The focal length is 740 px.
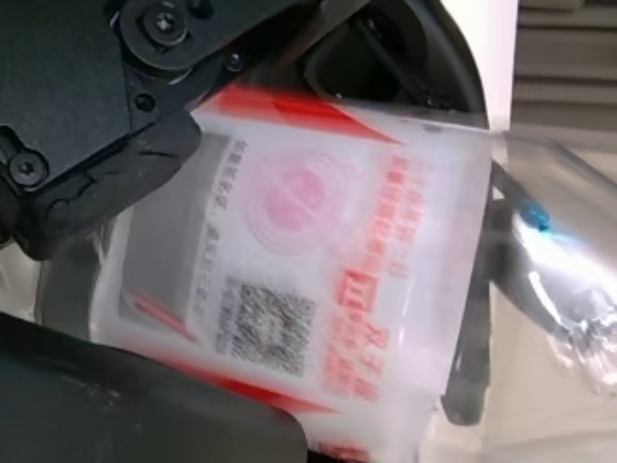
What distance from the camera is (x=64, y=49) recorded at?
74 millimetres

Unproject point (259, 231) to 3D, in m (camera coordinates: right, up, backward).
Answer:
(-0.007, 0.000, -0.097)

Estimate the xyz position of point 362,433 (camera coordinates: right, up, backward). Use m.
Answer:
(0.007, -0.026, -0.095)

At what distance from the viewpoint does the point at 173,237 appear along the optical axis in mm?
100

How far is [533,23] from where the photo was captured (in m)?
1.929

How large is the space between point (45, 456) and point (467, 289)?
5.1 cm

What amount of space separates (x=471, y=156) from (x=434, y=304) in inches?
0.75

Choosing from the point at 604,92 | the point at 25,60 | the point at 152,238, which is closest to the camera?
the point at 25,60

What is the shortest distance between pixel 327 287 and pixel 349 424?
0.060 ft

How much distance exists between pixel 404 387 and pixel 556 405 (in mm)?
18

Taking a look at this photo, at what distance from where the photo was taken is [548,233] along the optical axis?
8.9cm

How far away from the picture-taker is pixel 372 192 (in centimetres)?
9.4

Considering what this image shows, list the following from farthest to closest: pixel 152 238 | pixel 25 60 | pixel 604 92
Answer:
pixel 604 92 → pixel 152 238 → pixel 25 60

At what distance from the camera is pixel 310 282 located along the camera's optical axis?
0.094 metres

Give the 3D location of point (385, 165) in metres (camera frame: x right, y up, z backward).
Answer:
(0.010, 0.008, -0.095)

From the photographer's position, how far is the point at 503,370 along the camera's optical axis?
90mm

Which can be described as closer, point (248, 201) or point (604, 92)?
point (248, 201)

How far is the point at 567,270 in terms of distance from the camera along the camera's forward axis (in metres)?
0.088

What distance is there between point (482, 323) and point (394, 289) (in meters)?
0.011

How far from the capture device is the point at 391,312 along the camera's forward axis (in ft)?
0.297

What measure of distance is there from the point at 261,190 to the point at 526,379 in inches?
1.59

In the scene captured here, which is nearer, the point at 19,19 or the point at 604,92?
the point at 19,19
